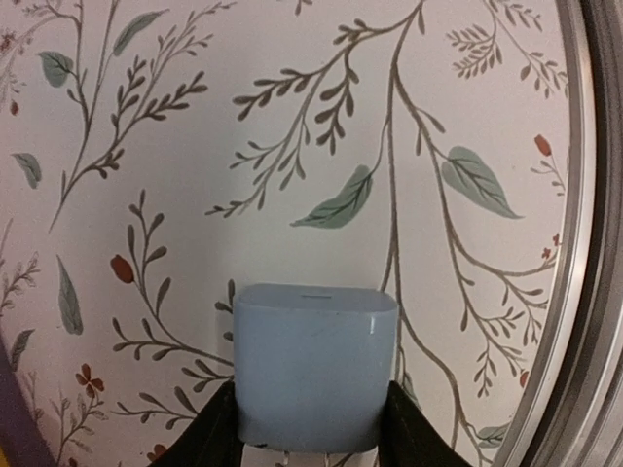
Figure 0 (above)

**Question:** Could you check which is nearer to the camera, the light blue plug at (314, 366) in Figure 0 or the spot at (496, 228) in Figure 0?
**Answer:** the light blue plug at (314, 366) in Figure 0

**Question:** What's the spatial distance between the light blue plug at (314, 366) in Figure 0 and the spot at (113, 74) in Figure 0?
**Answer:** 0.122m

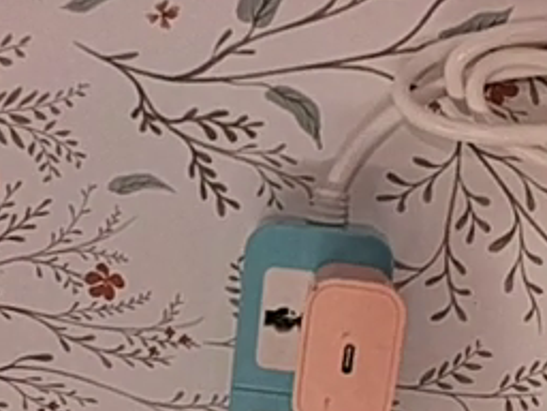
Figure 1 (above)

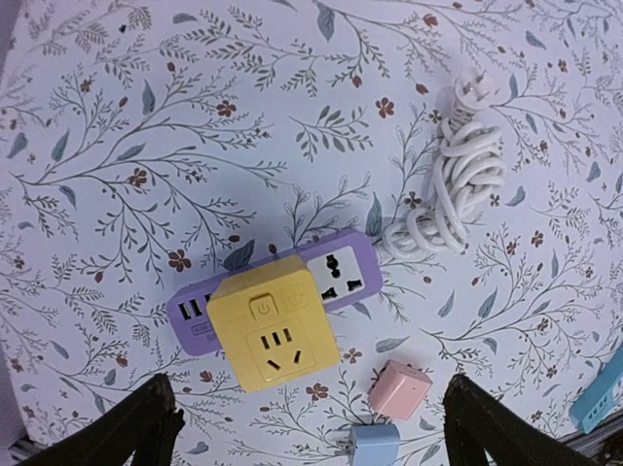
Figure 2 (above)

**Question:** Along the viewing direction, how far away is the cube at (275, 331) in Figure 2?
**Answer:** 0.169m

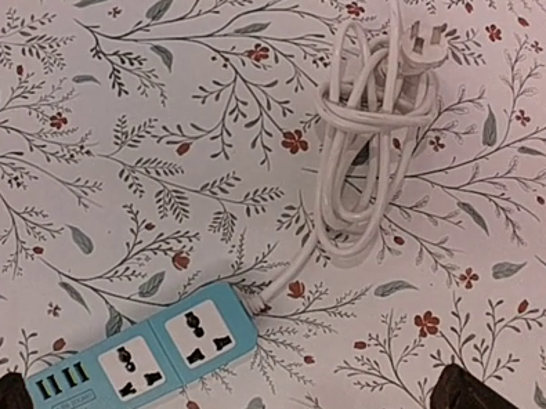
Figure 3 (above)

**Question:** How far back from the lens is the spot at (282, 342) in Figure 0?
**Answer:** 0.074m

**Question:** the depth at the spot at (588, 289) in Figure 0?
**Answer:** 0.102m

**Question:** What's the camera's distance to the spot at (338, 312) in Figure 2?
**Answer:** 0.264m

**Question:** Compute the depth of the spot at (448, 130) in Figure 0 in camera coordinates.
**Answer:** 0.098m

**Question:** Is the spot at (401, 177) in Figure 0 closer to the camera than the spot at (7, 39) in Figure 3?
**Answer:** yes

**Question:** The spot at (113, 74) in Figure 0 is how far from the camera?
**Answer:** 0.103m

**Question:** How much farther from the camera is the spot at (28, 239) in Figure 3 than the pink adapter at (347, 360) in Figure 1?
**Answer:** 0.123m

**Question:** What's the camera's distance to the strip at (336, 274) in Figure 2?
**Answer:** 0.231m

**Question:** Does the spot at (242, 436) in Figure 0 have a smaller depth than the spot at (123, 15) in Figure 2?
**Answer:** yes

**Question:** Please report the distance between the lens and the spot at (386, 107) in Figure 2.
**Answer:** 0.254m

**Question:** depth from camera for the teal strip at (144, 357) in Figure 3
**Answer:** 0.277m

